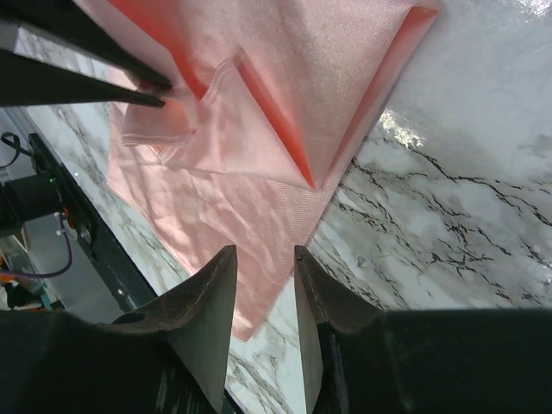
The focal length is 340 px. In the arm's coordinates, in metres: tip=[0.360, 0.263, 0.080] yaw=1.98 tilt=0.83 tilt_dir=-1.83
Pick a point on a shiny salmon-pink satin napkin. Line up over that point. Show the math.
Shiny salmon-pink satin napkin: pixel (282, 82)
Spot straight below the gripper: (338, 210)
Gap right in the picture ≈ -0.038 m
Gap up in the picture ≈ 0.068 m
Picture right, in the arm's axes = (cos(yaw), sin(yaw)) = (cos(1.98), sin(1.98)) = (-0.398, 0.917)
Picture up, in the arm's axes = (-sin(yaw), cos(yaw)) = (-0.917, -0.398)
Move = gap right · picture right + gap up · picture up = -0.038 · (-0.398, 0.917) + 0.068 · (-0.917, -0.398) = (-0.047, -0.062) m
Target = tip + move = (0.360, 0.263) + (-0.047, -0.062) = (0.313, 0.201) m
Distance to move = √((-0.047)² + (-0.062)²) = 0.078 m
Lined up to begin with (within 0.02 m)? 0.078 ≥ 0.02, so no
